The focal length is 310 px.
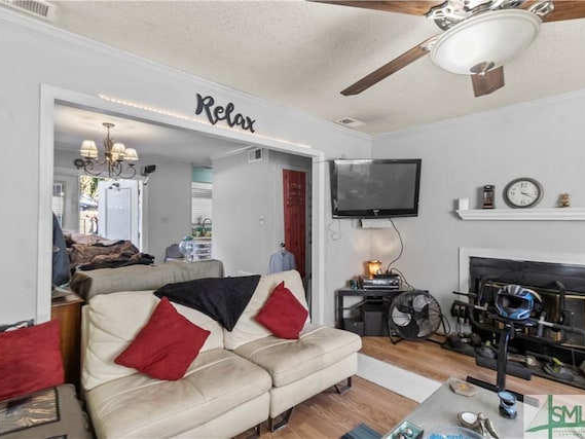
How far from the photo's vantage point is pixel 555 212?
2.80 m

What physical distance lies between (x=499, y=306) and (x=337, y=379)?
1452mm

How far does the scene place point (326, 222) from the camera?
3743mm

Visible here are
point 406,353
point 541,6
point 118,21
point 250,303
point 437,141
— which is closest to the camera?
point 541,6

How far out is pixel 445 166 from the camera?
12.0 ft

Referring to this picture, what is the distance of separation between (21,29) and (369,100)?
101 inches

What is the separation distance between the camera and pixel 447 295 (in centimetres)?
360

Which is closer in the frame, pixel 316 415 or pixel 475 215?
pixel 316 415

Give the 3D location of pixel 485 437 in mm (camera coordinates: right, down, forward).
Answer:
(832, 937, 1318)

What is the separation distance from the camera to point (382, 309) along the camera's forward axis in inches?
145

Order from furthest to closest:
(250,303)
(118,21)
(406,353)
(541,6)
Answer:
(406,353), (250,303), (118,21), (541,6)

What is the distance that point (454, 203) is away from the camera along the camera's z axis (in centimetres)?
361

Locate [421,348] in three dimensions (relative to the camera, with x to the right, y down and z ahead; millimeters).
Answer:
(1373, 1370, 3286)

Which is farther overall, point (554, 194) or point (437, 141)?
point (437, 141)

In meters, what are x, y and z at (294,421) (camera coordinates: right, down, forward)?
(0.02, 1.36, 2.11)

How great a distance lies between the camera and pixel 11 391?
5.02 feet

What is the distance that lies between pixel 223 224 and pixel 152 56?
11.0ft

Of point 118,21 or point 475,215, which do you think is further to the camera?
point 475,215

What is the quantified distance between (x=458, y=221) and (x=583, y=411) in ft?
6.60

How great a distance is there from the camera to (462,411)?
5.05 ft

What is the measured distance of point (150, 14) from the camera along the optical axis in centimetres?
180

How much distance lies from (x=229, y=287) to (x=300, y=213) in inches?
99.6

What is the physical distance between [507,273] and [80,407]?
3.65 m
